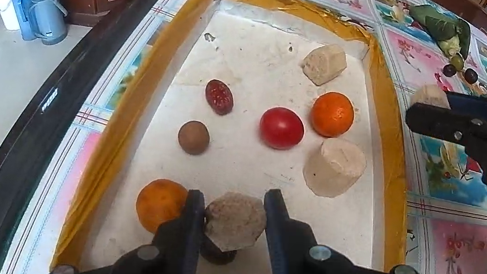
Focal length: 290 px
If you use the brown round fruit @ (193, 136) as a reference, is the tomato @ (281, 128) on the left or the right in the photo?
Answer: Right.
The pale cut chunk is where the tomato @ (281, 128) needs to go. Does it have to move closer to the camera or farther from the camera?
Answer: Closer.
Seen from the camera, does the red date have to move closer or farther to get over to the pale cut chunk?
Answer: Closer.
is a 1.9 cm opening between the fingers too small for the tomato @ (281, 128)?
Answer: Yes.
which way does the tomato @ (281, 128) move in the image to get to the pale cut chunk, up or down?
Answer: Down.
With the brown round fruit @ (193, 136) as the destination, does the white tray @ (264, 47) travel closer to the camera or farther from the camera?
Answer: Closer.
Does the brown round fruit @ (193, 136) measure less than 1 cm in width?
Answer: No.
